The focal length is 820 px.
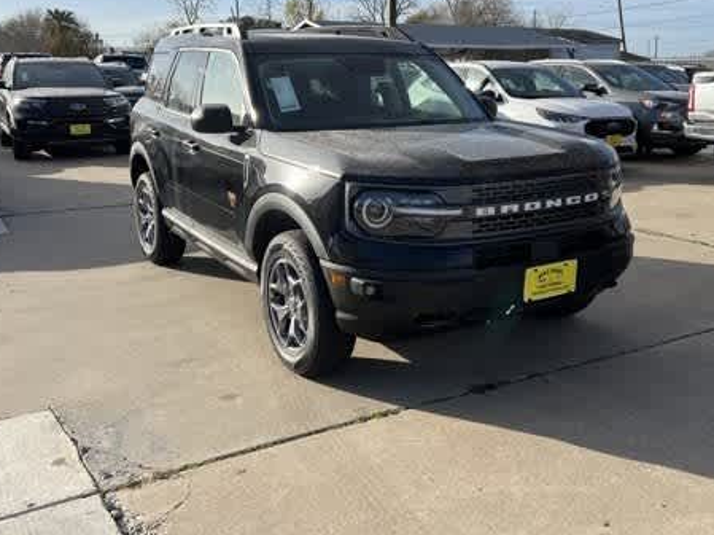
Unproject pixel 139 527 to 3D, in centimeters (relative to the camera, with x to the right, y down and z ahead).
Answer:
(-77, 92, 301)

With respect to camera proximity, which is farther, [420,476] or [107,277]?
[107,277]

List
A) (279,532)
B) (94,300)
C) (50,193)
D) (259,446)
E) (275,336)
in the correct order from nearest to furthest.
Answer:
(279,532) < (259,446) < (275,336) < (94,300) < (50,193)

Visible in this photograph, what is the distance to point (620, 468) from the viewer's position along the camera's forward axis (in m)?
3.25

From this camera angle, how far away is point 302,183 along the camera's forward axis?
12.8ft

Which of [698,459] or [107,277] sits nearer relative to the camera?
[698,459]

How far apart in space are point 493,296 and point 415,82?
194 cm

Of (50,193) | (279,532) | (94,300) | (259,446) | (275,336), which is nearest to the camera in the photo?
(279,532)

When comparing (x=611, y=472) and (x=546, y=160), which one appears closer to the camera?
(x=611, y=472)

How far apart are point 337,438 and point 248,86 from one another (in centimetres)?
212

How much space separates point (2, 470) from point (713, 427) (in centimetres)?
302

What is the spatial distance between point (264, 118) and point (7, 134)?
37.5ft

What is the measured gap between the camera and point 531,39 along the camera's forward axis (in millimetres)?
55898

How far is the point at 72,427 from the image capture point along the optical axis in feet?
12.5

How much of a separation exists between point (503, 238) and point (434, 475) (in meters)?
1.12

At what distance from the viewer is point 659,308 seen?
519 cm

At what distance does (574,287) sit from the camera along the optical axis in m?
3.94

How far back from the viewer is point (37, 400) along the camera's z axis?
4126mm

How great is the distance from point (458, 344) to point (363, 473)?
4.90 ft

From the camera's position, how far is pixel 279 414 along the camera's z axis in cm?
384

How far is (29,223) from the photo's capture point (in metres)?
8.47

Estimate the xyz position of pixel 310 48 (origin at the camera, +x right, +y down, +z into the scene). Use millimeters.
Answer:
(-279, -1329, 4942)

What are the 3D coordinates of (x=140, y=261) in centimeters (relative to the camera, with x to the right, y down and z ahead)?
(-175, -5, 678)
